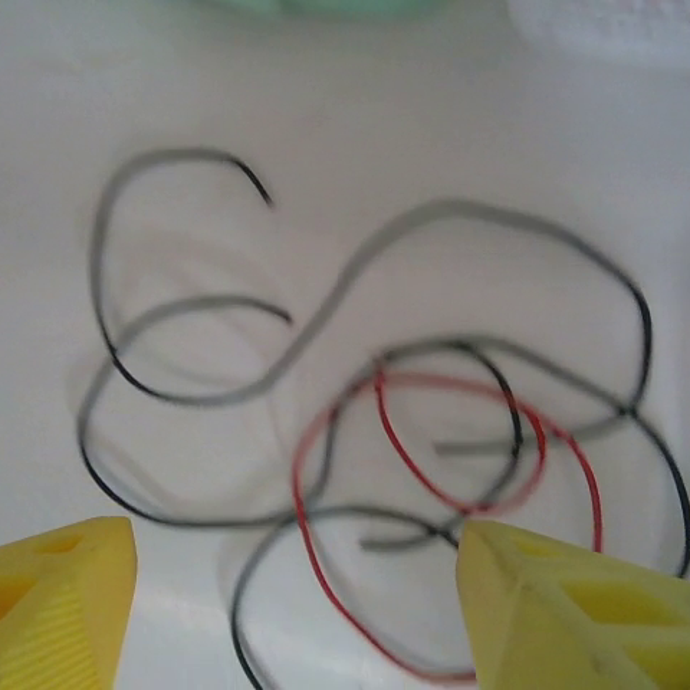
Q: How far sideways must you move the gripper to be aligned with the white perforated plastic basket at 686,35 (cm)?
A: 16.2 centimeters right.
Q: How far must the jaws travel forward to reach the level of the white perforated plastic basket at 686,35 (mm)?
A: Roughly 199 millimeters.
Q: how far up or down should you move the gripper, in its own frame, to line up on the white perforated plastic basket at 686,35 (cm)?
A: 8.3 centimeters up.
